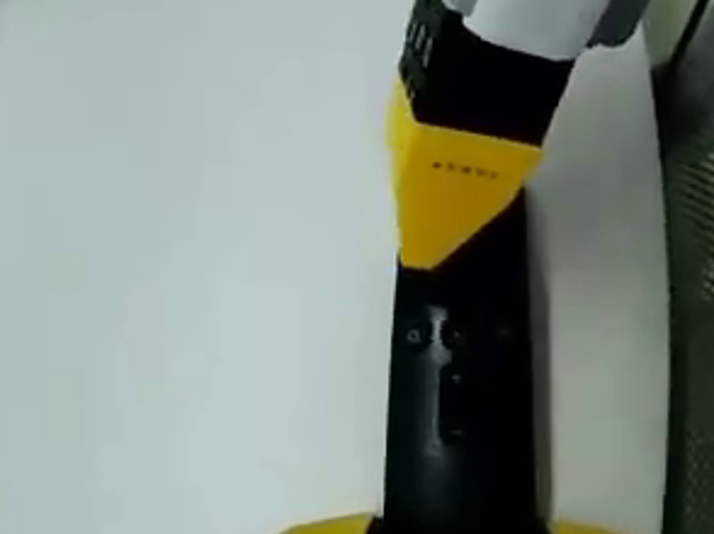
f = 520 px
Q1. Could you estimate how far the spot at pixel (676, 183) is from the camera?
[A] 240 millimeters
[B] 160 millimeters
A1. B

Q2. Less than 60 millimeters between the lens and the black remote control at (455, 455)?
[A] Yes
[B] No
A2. B

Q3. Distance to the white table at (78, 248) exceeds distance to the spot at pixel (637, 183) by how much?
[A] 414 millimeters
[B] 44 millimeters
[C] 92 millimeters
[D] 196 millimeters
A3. B

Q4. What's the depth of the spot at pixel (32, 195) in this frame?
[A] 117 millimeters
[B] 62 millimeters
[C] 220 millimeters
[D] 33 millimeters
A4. C

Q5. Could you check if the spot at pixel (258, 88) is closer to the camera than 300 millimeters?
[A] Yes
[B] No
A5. A

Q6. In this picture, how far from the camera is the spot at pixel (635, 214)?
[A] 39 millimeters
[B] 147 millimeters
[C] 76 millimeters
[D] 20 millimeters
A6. B

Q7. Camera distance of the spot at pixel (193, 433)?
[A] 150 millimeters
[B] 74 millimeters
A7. A

